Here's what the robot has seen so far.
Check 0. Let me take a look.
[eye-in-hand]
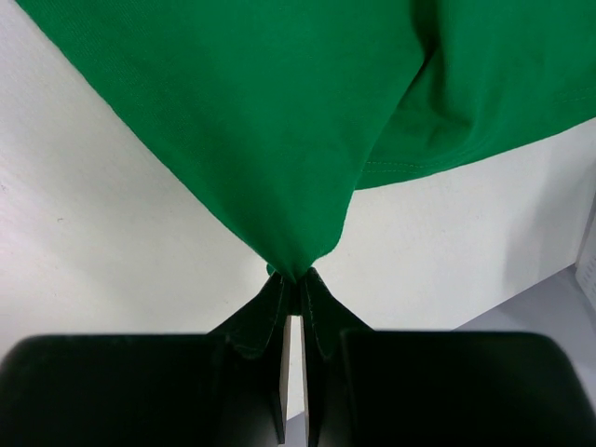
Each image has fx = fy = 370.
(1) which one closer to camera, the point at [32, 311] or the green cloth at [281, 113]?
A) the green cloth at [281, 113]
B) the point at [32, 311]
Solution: A)
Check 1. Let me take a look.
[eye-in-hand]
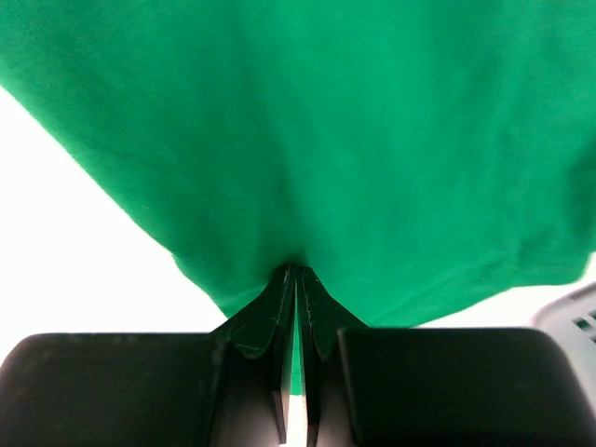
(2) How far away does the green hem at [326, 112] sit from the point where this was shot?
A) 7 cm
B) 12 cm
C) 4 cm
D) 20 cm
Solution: B)
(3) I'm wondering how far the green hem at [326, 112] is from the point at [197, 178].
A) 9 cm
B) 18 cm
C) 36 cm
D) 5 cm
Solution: D)
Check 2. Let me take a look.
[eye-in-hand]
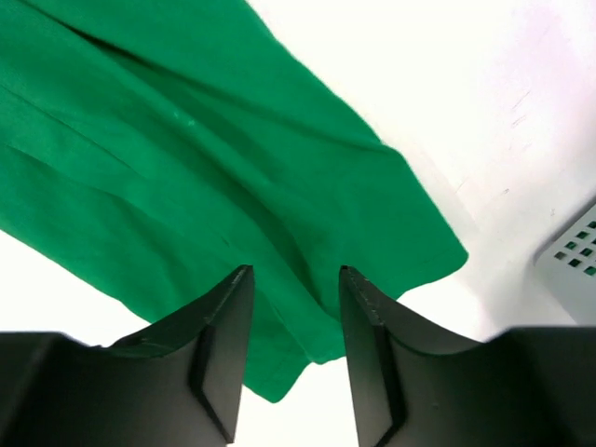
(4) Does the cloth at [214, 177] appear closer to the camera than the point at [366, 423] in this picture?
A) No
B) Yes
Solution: A)
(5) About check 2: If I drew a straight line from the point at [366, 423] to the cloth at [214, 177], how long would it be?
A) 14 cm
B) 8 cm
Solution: A)
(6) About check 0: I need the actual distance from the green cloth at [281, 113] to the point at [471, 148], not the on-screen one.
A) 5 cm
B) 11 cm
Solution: B)
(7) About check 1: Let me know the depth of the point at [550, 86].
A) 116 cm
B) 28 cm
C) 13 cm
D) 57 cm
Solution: C)
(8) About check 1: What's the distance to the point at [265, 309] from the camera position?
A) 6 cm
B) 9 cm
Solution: B)
